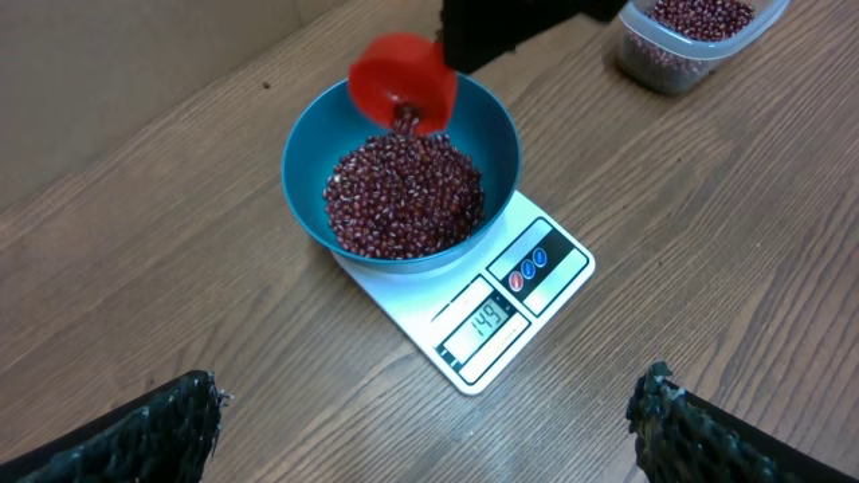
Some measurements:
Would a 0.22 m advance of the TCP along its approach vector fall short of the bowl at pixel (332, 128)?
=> yes
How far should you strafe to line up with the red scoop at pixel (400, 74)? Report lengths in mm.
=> 17 mm left
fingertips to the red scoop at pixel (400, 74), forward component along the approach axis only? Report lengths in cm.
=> 19.2 cm
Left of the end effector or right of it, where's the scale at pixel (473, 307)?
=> right
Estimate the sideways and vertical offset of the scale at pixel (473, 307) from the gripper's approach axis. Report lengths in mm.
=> 32 mm right and 120 mm down
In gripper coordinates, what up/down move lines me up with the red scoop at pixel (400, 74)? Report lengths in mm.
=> 50 mm up
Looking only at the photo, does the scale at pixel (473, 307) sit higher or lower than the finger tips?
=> higher
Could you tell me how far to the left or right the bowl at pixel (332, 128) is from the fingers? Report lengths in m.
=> 0.079 m left
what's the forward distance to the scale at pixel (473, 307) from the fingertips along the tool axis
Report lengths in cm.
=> 21.0 cm
